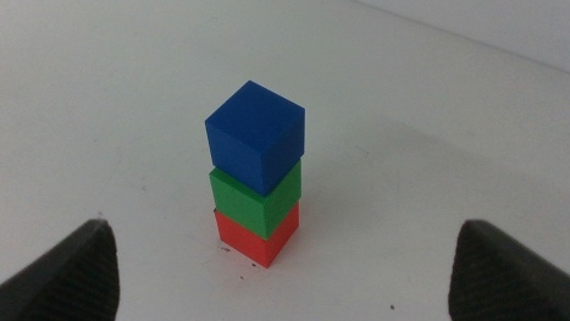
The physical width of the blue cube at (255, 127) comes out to 7 cm.
